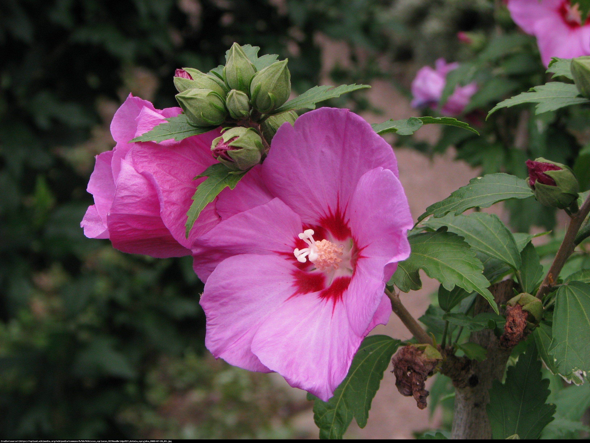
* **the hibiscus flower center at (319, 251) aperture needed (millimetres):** 10
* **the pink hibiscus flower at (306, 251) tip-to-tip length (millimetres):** 93
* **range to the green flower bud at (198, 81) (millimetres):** 286
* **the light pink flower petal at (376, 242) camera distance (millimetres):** 272
